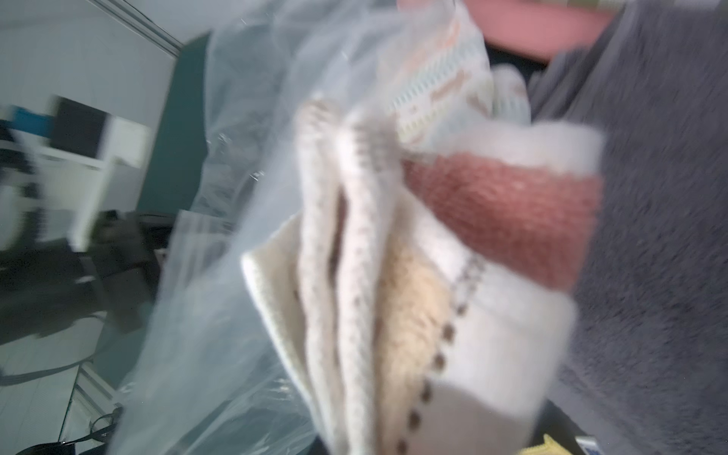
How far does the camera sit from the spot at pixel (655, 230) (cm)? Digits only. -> 15.1
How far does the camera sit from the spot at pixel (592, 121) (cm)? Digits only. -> 17.1
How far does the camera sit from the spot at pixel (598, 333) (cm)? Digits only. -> 15.9
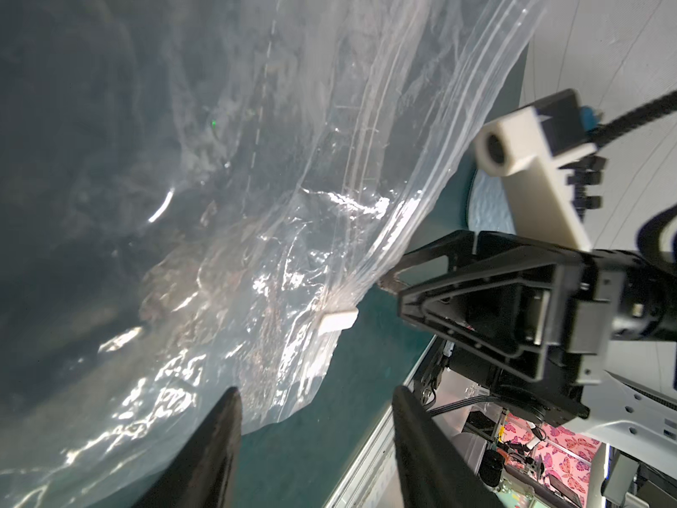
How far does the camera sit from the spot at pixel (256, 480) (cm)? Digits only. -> 17.2
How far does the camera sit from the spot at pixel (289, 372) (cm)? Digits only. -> 16.2
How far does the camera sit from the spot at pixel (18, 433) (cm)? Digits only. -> 7.5
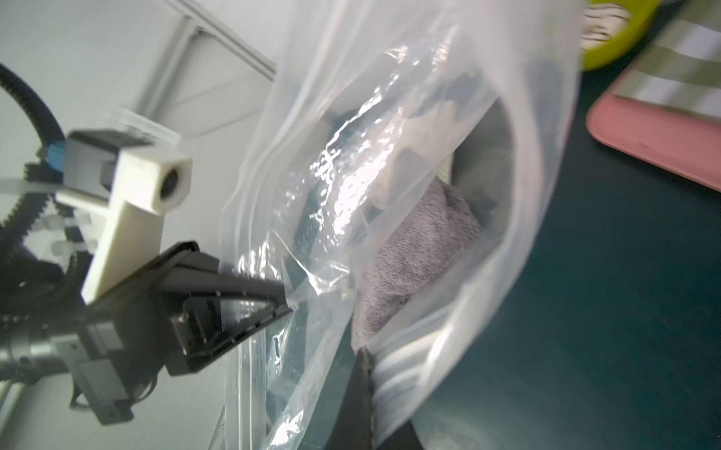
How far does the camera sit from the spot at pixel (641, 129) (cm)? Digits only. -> 26.1
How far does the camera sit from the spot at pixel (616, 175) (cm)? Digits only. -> 26.6
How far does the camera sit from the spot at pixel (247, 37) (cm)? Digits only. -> 61.3
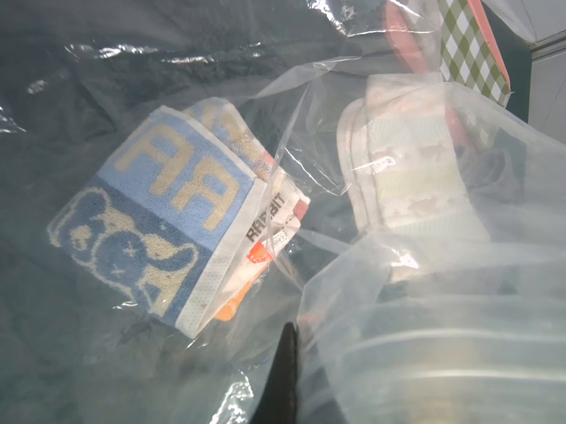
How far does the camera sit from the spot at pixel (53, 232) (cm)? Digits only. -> 15.8
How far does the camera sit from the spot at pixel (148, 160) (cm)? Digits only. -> 17.3
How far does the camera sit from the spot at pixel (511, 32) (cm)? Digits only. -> 45.8
